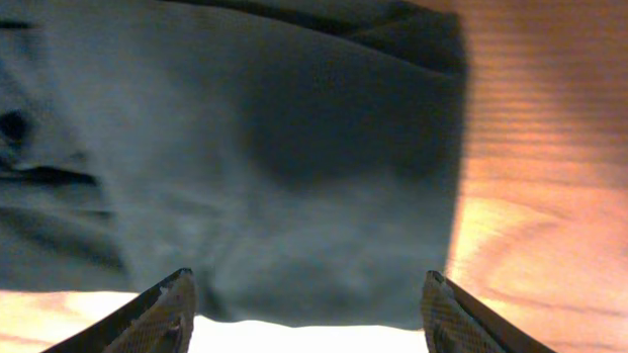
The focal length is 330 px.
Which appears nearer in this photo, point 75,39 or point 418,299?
point 75,39

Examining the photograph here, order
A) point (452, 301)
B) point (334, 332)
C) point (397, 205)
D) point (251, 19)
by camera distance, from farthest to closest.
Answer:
1. point (334, 332)
2. point (397, 205)
3. point (251, 19)
4. point (452, 301)

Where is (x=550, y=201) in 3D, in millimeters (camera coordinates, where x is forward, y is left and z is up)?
(168, -121, -13)

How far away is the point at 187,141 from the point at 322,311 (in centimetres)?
11.3

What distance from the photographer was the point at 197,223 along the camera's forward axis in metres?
0.163

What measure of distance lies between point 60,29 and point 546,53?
0.222 m

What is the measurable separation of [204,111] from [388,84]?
8.5 cm

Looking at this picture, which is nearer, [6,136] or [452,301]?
[452,301]

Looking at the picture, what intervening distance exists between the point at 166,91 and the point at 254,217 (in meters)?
0.071

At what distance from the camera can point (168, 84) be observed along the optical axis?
14.7cm

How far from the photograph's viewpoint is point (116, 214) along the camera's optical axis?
0.164 metres

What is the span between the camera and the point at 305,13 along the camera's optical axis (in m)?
0.143

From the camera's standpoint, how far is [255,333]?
0.603 feet

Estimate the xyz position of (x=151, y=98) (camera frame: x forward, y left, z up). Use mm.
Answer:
(149, 75, 36)

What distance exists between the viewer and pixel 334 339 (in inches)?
7.23

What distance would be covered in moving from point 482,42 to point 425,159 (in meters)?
0.062

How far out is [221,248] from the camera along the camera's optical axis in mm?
166

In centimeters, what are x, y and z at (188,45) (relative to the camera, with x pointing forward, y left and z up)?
(14.2, 5.5, 5.7)

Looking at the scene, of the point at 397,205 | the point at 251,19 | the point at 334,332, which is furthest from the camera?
the point at 334,332

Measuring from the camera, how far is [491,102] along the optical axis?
16.0cm

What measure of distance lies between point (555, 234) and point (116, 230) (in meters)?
0.228

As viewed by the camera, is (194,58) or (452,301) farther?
(194,58)

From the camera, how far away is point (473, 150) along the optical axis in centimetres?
16.4
